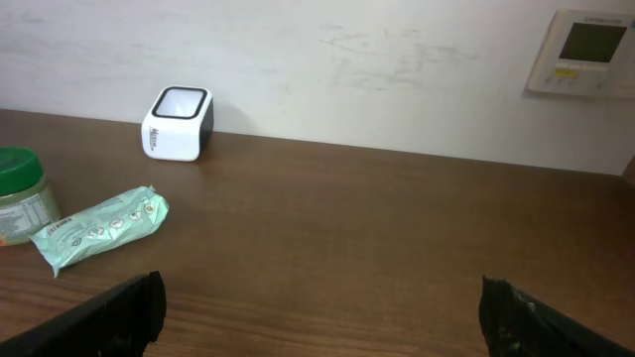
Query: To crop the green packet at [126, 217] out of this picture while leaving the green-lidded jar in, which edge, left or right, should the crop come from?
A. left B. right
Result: B. right
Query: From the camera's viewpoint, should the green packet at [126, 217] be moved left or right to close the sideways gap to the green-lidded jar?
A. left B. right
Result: A. left
